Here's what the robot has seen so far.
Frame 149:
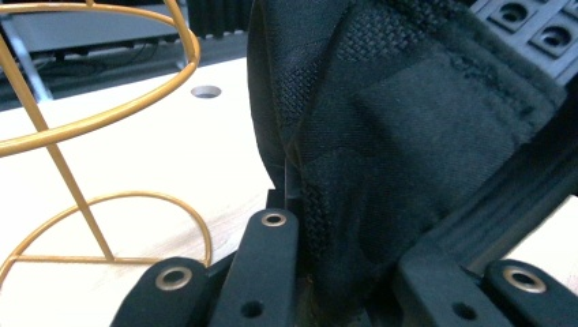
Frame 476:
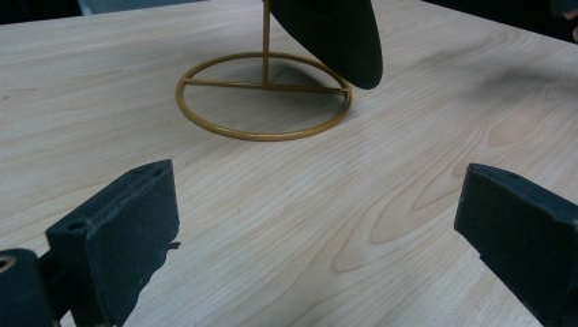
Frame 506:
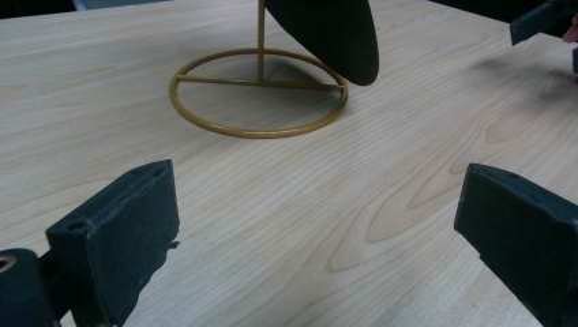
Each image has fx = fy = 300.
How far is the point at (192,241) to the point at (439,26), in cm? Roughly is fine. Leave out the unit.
48
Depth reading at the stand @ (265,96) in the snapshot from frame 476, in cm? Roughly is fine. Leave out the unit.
27
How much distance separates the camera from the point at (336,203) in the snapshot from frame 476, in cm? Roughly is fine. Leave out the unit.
18
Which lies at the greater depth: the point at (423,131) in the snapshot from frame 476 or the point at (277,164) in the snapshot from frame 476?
point at (423,131) in the snapshot from frame 476
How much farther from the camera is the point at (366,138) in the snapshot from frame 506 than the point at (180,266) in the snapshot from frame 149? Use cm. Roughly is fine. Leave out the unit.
16
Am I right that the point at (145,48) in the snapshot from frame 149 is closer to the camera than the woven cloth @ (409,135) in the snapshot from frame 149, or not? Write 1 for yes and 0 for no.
0
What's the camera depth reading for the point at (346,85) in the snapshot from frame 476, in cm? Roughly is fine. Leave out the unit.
28
